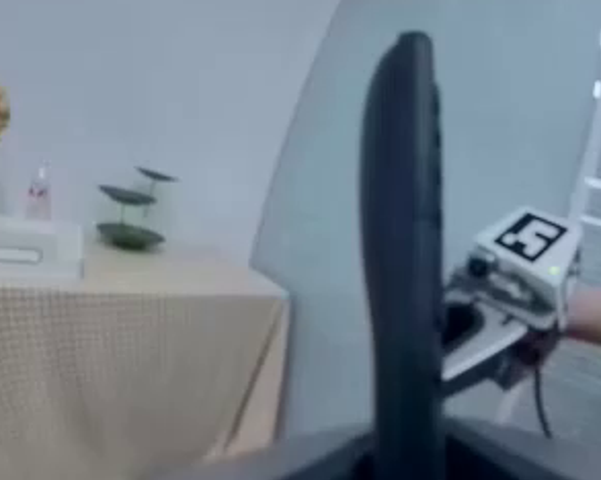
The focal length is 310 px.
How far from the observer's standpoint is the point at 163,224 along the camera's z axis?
4.442 feet

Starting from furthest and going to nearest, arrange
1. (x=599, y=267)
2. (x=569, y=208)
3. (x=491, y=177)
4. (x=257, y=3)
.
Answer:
(x=257, y=3) → (x=491, y=177) → (x=569, y=208) → (x=599, y=267)

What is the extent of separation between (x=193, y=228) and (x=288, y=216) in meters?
0.468

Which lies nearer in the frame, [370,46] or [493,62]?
[493,62]

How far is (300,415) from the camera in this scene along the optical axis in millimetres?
1059

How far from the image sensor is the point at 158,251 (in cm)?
117.5

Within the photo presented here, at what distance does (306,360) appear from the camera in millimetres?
1059

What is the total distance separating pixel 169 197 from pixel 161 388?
76.4 centimetres

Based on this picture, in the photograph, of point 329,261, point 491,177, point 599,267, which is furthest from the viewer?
point 329,261

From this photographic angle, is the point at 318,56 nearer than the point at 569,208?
No

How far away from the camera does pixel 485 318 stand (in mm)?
195

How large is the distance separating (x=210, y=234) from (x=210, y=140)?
39.3cm

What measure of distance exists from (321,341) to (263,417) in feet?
1.296

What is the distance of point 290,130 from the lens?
1288 millimetres

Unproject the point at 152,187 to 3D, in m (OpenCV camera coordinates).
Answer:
(-0.599, -0.210, 1.293)

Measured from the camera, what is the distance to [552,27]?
591mm

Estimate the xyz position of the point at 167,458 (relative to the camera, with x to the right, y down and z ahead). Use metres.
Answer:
(-0.481, 0.677, 0.905)

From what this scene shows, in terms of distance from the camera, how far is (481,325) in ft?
0.636

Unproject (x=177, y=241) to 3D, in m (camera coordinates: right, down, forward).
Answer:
(-0.530, 0.000, 1.392)

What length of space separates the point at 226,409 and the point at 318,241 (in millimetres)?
667

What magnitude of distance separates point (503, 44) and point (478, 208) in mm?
518

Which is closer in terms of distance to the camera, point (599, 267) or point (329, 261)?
point (599, 267)

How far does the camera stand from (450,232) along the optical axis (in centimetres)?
74.7
